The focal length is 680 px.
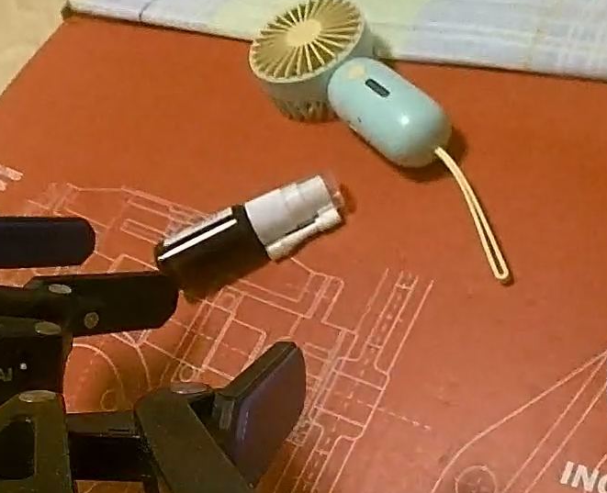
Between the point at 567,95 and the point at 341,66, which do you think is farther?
the point at 341,66

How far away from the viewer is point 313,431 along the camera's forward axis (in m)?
0.261

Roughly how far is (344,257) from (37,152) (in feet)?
0.860

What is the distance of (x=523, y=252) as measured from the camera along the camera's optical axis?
0.262m

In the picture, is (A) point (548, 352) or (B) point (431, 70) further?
(B) point (431, 70)

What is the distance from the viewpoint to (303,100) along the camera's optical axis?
1.114ft

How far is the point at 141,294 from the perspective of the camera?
0.750 ft

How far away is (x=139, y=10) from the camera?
1.562 ft

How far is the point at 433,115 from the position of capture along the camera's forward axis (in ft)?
0.938

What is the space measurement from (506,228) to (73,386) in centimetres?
21.9

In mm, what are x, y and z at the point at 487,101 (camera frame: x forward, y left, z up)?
(309, -85, 68)

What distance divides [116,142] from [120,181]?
0.119 ft

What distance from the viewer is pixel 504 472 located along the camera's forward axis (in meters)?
0.221

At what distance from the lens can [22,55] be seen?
1.155 meters

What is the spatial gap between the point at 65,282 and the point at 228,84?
22.3 cm

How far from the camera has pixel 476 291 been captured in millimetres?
262

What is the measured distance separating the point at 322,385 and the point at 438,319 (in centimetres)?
5.3

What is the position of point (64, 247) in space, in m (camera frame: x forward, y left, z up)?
(0.253, 0.092, -0.002)

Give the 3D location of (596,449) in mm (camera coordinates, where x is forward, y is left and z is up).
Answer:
(211, -96, -71)

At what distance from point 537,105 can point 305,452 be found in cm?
18.3

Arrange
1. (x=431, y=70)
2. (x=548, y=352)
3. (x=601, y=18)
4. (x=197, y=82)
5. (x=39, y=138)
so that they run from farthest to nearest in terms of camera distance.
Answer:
(x=39, y=138)
(x=197, y=82)
(x=431, y=70)
(x=601, y=18)
(x=548, y=352)

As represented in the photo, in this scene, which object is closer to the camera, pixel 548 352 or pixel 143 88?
pixel 548 352

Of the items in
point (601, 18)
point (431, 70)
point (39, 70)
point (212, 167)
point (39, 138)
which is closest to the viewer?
point (601, 18)
